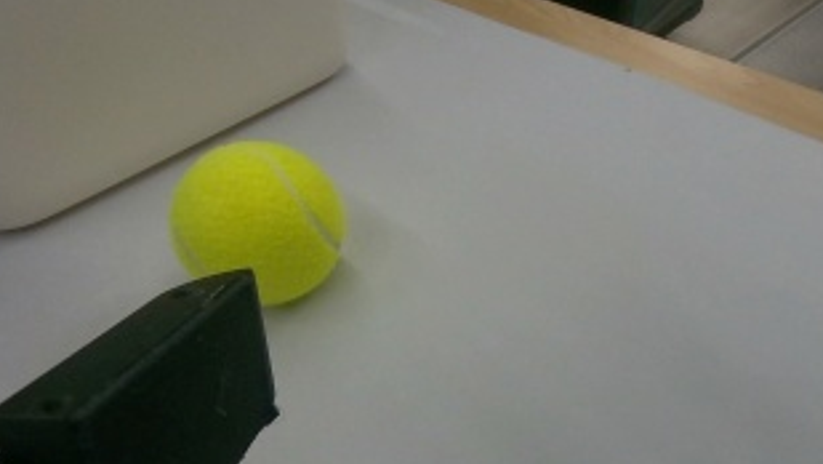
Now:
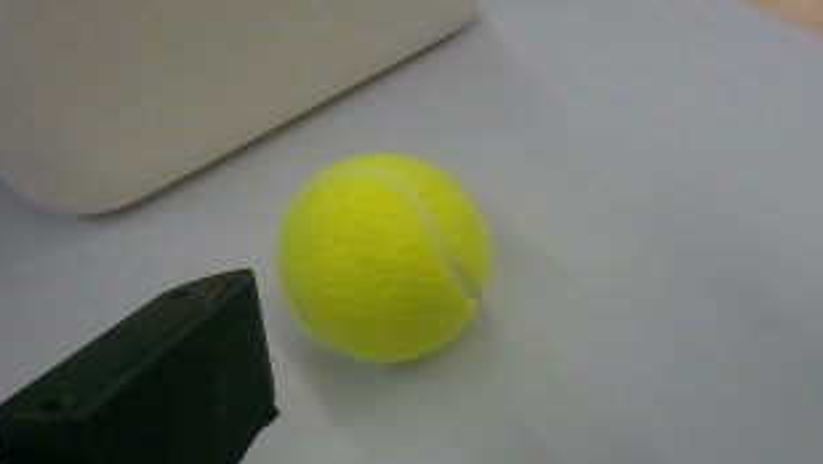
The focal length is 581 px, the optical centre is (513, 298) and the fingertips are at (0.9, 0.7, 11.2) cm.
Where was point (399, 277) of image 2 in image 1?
[264, 219]
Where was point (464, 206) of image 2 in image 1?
[319, 173]
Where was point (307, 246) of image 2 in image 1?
[191, 203]
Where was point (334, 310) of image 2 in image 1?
[214, 250]
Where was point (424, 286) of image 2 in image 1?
[286, 227]
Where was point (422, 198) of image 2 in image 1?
[281, 164]
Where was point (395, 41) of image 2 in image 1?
[274, 83]
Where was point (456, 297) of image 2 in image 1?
[314, 239]
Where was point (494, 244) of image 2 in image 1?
[348, 206]
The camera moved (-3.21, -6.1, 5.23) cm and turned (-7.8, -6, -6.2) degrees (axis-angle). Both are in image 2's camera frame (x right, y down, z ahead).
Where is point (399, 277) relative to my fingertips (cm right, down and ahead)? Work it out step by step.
Match in image 1: (264, 219)
Lens distortion: small
With the camera's turn undone = (264, 219) rotated by (7.8, 6, 6.2) degrees = (341, 118)
Parallax in y = 118 - 277 = -159 px
Pixels from centre = 118 - 298 = -180 px
Depth = (focal length · move down - pixels from centre · move ahead) / parallax = (581 · (-6.1) - (-180) · 5.23) / (-159) = (-3544.1 - (-941.4)) / (-159) = -2602.7 / (-159) = 16.4 cm
Right of the camera = (x - centre x) · depth / focal length = (399 - 513) · 16.4 / 581 = -3.2 cm
Down from the camera = (y - centre y) · depth / focal length = (277 - 298) · 16.4 / 581 = -0.6 cm
From the fingertips = (right, down, depth) - fingertips = (-3.2, -0.6, 16.4) - (0.9, 0.7, 11.2) = (-4.1, -1.3, 5.2) cm
Between the fingers? no
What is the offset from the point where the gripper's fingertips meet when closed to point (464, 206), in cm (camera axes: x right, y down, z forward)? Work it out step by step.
Match in image 1: (319, 173)
Lens distortion: small
With the camera's turn undone = (319, 173) rotated by (7.8, 6, 6.2) degrees = (397, 75)
Parallax in y = 75 - 206 = -131 px
Pixels from centre = 75 - 298 = -223 px
Depth = (focal length · move down - pixels from centre · move ahead) / parallax = (581 · (-6.1) - (-223) · 5.23) / (-131) = (-3544.1 - (-1166.29)) / (-131) = -2377.81 / (-131) = 18.2 cm
Right of the camera = (x - centre x) · depth / focal length = (464 - 513) · 18.2 / 581 = -1.5 cm
Down from the camera = (y - centre y) · depth / focal length = (206 - 298) · 18.2 / 581 = -2.9 cm
From the fingertips = (right, down, depth) - fingertips = (-1.5, -2.9, 18.2) - (0.9, 0.7, 11.2) = (-2.4, -3.6, 7.0) cm
Between the fingers? no
